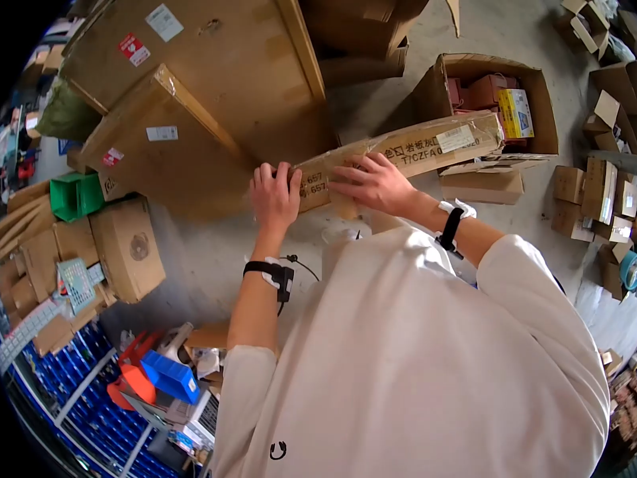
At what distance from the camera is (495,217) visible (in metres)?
1.182

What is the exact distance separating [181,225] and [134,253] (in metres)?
0.408

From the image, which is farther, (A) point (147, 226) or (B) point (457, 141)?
(A) point (147, 226)

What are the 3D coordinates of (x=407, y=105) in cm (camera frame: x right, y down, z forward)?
(45.8, -72.7, 111.0)

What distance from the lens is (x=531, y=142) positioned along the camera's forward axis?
67.2cm

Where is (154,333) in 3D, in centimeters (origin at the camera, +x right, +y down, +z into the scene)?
(-146.0, 79.3, 166.5)

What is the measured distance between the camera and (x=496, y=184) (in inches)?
35.98

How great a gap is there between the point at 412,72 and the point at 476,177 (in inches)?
25.35

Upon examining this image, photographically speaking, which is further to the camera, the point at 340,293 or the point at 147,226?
the point at 147,226

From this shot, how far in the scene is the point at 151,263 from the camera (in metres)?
1.452

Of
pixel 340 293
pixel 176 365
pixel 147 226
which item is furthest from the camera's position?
pixel 147 226

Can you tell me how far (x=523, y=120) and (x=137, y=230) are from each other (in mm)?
2231

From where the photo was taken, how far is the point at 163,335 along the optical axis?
164.9 cm

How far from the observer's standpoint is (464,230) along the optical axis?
343 millimetres

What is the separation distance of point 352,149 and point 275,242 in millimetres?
228

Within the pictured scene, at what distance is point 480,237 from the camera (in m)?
0.332

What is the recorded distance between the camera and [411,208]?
402 mm

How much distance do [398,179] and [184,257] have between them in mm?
1565

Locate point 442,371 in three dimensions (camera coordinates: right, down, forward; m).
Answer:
(0.113, 0.124, 0.183)

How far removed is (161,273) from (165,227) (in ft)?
1.191

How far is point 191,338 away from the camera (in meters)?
1.435

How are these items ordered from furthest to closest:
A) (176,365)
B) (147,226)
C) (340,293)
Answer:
1. (147,226)
2. (176,365)
3. (340,293)
